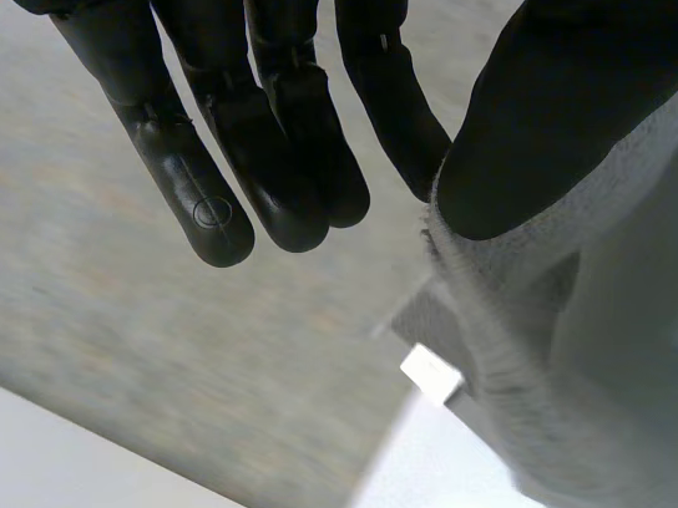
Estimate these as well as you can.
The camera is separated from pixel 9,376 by 24 in.
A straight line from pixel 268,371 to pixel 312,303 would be 4 in long.
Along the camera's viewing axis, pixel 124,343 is 24 in out.
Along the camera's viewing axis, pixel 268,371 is 24 in out.
